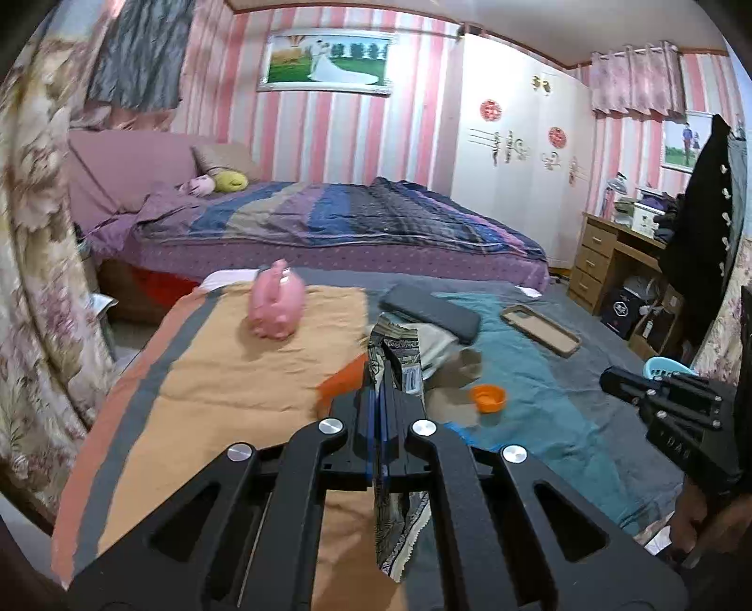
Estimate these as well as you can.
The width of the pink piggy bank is 70 millimetres.
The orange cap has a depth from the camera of 290 millimetres.
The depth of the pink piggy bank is 330 millimetres.
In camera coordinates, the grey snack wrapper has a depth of 133 millimetres.
